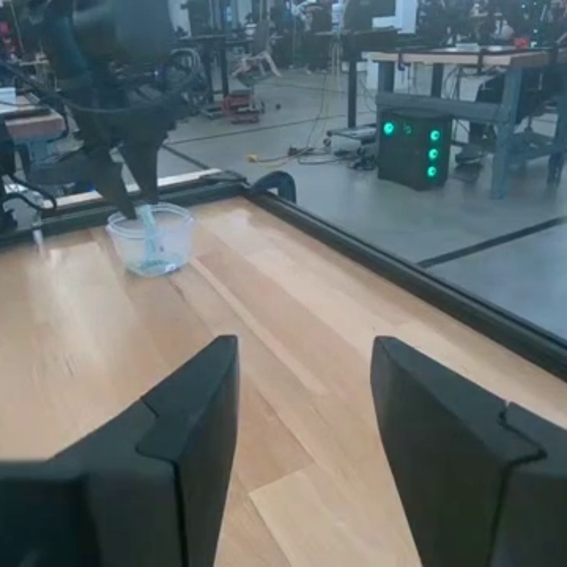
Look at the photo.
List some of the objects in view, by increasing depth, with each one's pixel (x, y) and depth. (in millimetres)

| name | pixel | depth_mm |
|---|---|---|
| clear plastic bowl | [169, 248] | 564 |
| black computer tower | [413, 145] | 3341 |
| office chair | [259, 59] | 4749 |

